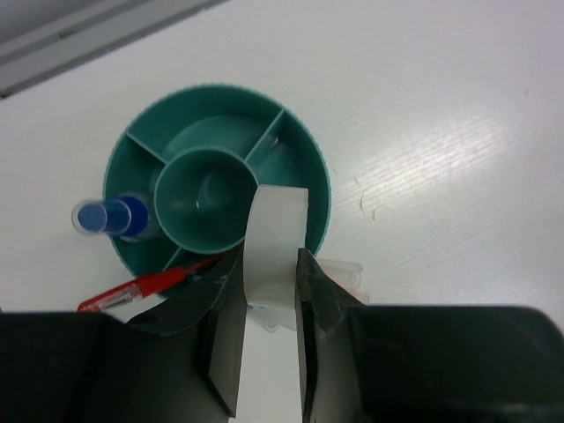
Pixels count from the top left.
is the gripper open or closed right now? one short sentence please it's closed around a white block.
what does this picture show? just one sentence a black gripper is holding a white block above a round teal organizer with a red pen-like item and a blue-capped bottle in it, on a pale tabletop.
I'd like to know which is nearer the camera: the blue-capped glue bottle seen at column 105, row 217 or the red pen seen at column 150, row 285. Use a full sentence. In the depth comparison of the blue-capped glue bottle seen at column 105, row 217 and the red pen seen at column 150, row 285, the closer one is the blue-capped glue bottle.
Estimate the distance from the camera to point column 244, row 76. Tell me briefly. Point column 244, row 76 is at a depth of 31.4 centimeters.
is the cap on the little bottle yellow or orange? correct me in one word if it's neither blue
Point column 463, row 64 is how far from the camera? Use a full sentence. The z-distance from the camera to point column 463, row 64 is 31.1 centimeters.
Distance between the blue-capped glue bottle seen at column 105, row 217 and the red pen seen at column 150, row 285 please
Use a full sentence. The distance of the blue-capped glue bottle seen at column 105, row 217 from the red pen seen at column 150, row 285 is about 6.4 centimeters.
